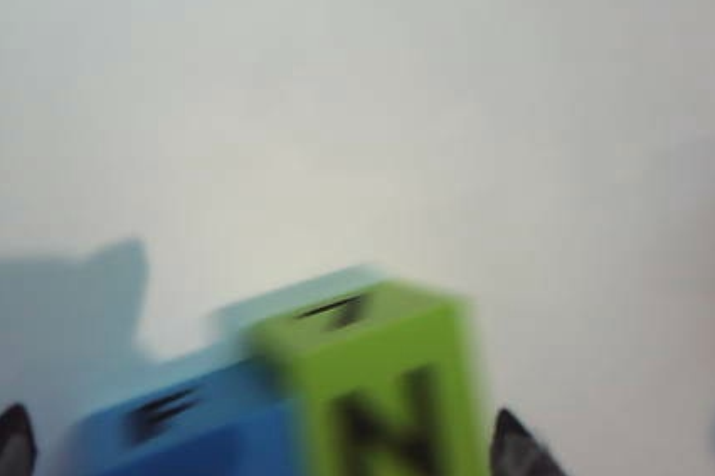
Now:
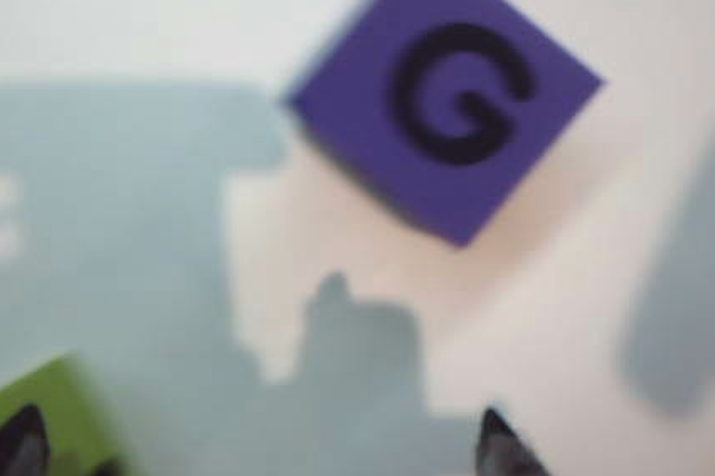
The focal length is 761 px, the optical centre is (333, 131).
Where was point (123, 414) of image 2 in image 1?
[468, 328]
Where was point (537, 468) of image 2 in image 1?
on the gripper
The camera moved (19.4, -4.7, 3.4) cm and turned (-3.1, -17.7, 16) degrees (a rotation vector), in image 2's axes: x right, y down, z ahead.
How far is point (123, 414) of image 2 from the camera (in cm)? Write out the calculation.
In image 1: (468, 328)
Lens distortion: small
Without the rotation = (468, 328) rotated by (3.1, 17.7, -16) degrees = (779, 221)
Parallax in x = 779 - 123 = 656 px
Pixels from centre = 779 - 333 = 446 px
Depth = (focal length * move right - pixels from centre * move ahead) / parallax = (761 * 19.4 - 446 * 3.4) / 656 = (14763.4 - 1516.4) / 656 = 13247 / 656 = 20.2 cm
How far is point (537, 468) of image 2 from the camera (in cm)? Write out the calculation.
In image 1: it moves with the camera, so can't triangulate
Depth ~ 8.5 cm
